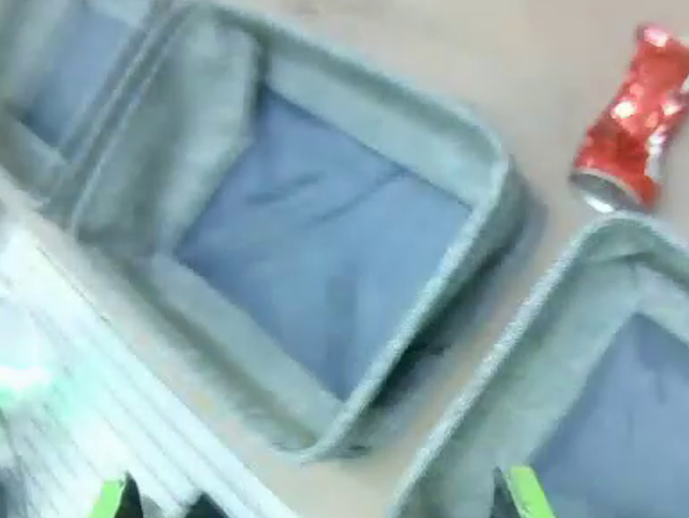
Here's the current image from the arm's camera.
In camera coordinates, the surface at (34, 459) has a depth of 76 cm.
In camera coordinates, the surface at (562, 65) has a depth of 44 cm.
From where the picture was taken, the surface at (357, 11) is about 52 cm away.
